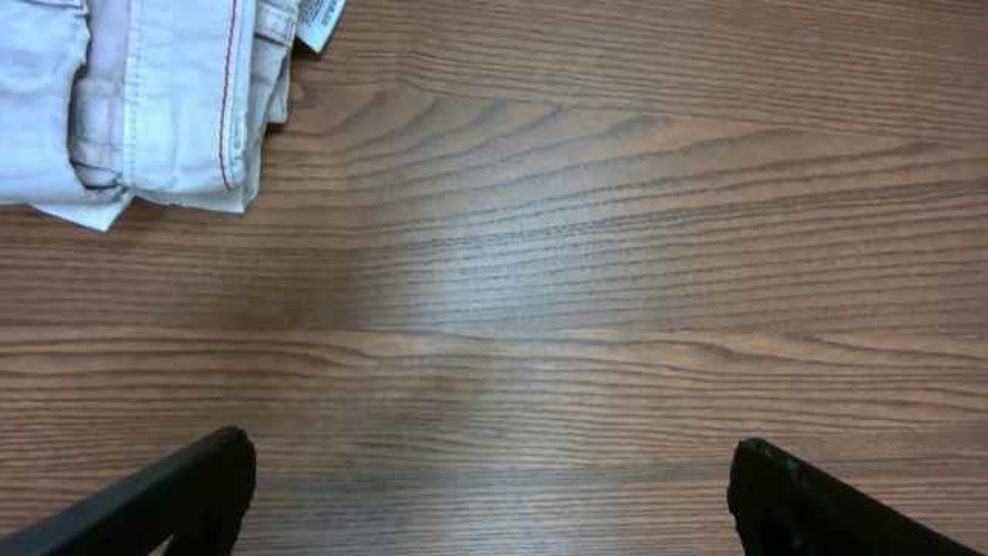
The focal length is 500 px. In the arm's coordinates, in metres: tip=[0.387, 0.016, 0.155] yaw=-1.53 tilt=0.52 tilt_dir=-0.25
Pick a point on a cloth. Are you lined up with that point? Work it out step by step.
Cloth: pixel (179, 90)
Where the gripper would land: (441, 358)
Gap right in the image ≈ -0.095 m
Gap up in the image ≈ 0.100 m
Image right, in the arm's axes = (cos(yaw), sin(yaw)) = (cos(-1.53), sin(-1.53)) = (0.041, -0.999)
Image up, in the arm's axes = (-sin(yaw), cos(yaw)) = (0.999, 0.041)
Move = gap right × image right + gap up × image up = -0.095 × (0.041, -0.999) + 0.100 × (0.999, 0.041) = (0.096, 0.099) m
New position = tip + move = (0.387, 0.016) + (0.096, 0.099) = (0.483, 0.115) m
Distance to move = √(0.096² + 0.099²) = 0.138 m
Lined up (within 0.02 m)? 0.138 ≥ 0.02, so no
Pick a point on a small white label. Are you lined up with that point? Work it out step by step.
Small white label: pixel (317, 25)
Where the gripper would land: (441, 358)
Gap right in the image ≈ -0.062 m
Gap up in the image ≈ 0.159 m
Image right, in the arm's axes = (cos(yaw), sin(yaw)) = (cos(-1.53), sin(-1.53)) = (0.041, -0.999)
Image up, in the arm's axes = (-sin(yaw), cos(yaw)) = (0.999, 0.041)
Move = gap right × image right + gap up × image up = -0.062 × (0.041, -0.999) + 0.159 × (0.999, 0.041) = (0.156, 0.068) m
New position = tip + move = (0.387, 0.016) + (0.156, 0.068) = (0.543, 0.084) m
Distance to move = √(0.156² + 0.068²) = 0.170 m
Lined up (within 0.02 m)? 0.170 ≥ 0.02, so no
